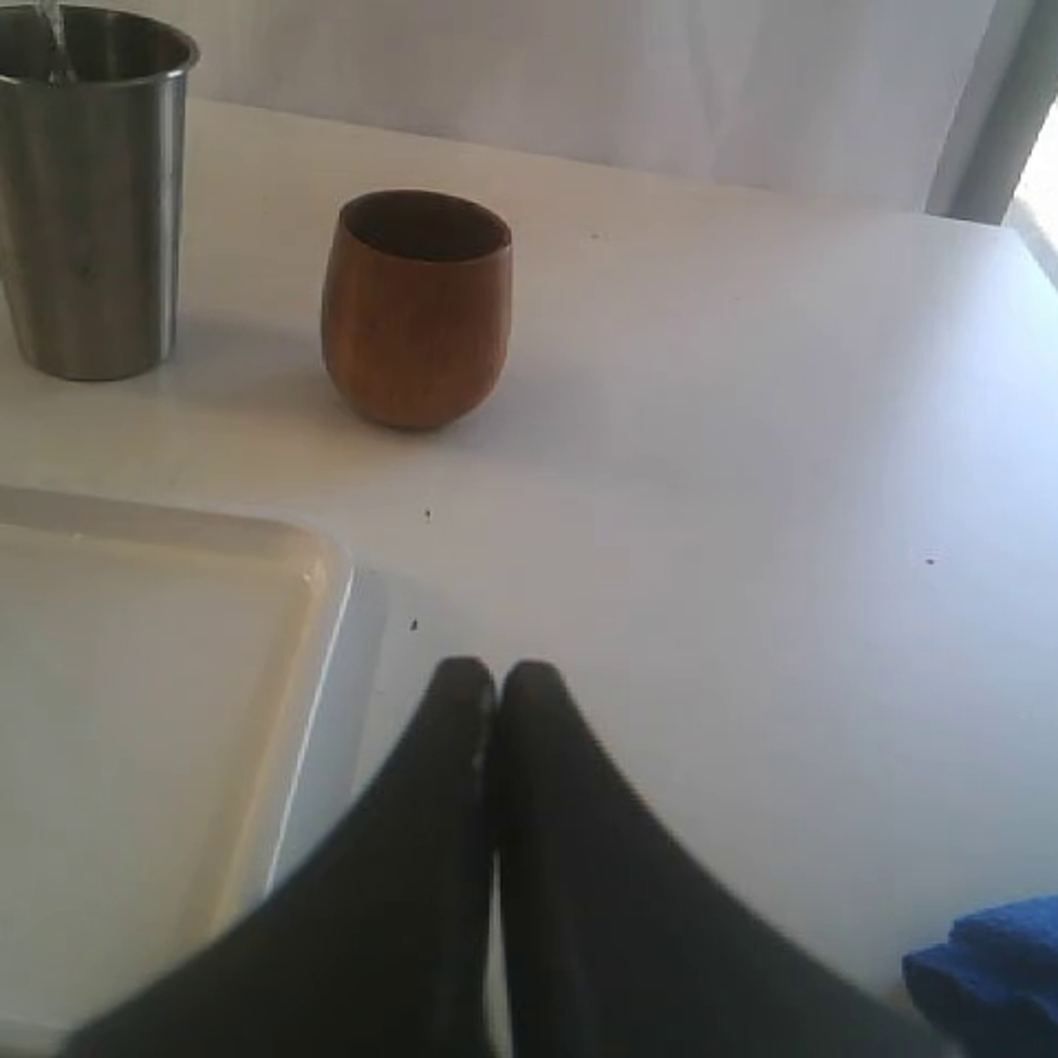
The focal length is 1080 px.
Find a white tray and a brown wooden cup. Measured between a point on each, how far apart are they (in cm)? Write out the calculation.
White tray: pixel (51, 695), depth ≈ 31.2 cm
Brown wooden cup: pixel (417, 287), depth ≈ 39.1 cm
Difference across the image ≈ 16.4 cm
Depth difference = 39.1 - 31.2 = 7.9 cm
Distance = √(difference across the image² + depth difference²) = √(16.4² + 7.9²) = 18.2 cm
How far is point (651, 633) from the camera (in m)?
0.360
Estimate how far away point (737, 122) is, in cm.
73.9
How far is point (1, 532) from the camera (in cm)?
36.5
